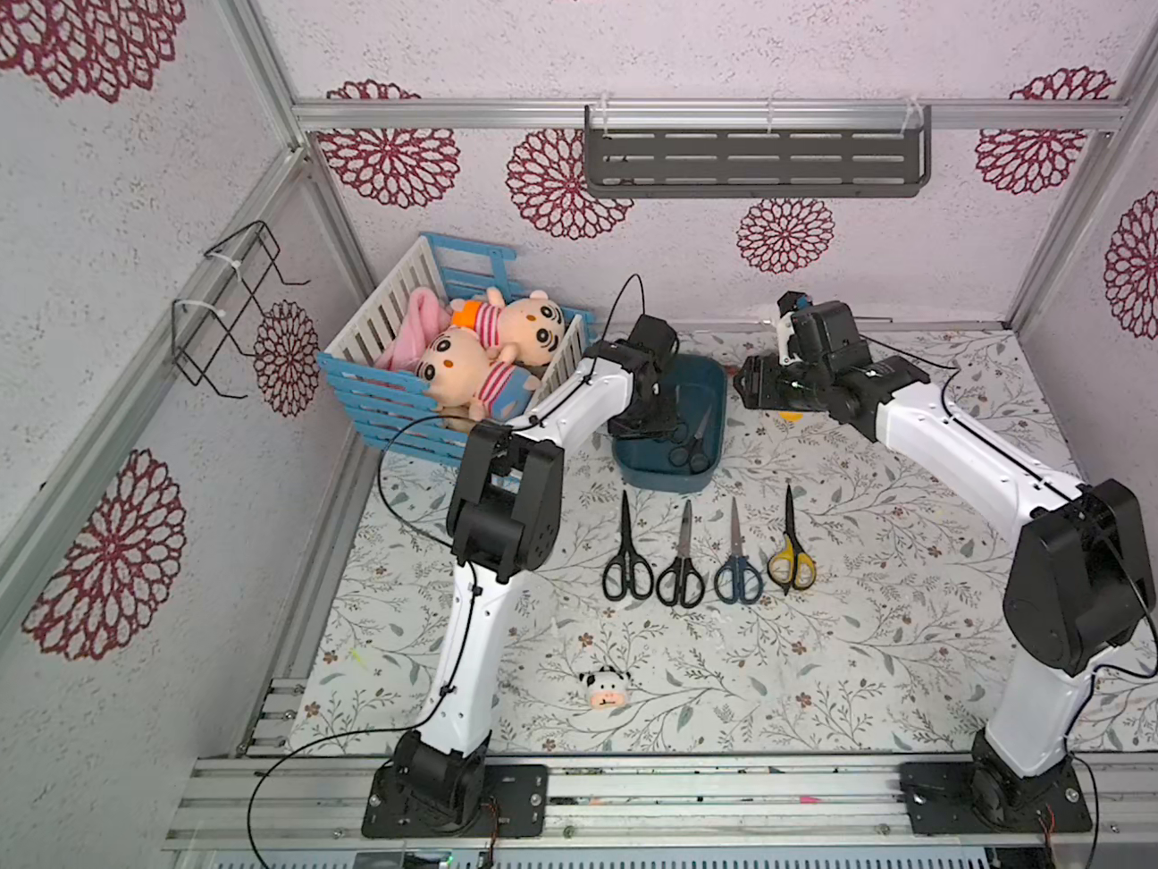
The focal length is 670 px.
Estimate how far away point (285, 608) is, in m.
0.956
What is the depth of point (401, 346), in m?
1.039
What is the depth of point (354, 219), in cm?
109.7
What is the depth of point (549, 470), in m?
0.602
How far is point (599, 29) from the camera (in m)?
0.887
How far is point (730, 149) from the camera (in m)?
0.957
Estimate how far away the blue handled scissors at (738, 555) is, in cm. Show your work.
True size ≈ 13.6 cm
Opposite edges: (738, 509), (738, 601)
Size in the image = 601 - 509 = 92 px
Depth = focal length · true size / size in the image = 670 · 13.6 / 92 = 99.0 cm
